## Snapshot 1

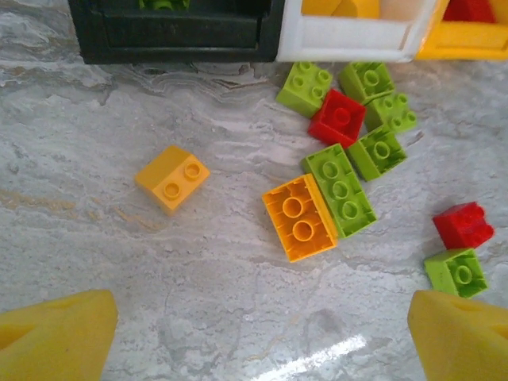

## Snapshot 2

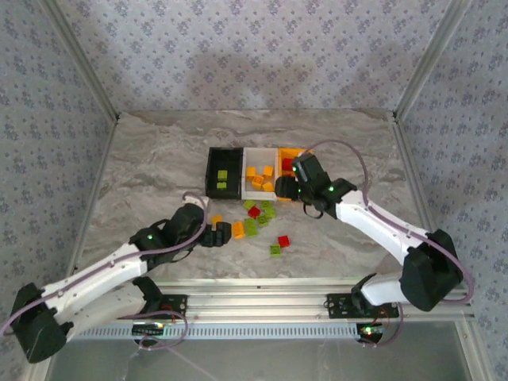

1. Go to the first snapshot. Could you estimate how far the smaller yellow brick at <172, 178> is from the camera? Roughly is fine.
Approx. 7 inches.
